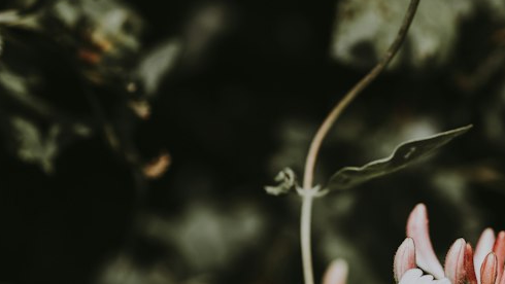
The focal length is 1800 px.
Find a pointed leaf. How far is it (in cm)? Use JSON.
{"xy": [394, 160], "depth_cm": 42.3}
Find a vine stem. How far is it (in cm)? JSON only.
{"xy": [378, 64], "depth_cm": 46.4}
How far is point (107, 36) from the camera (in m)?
0.505
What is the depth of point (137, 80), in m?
0.506
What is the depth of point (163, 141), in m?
0.623
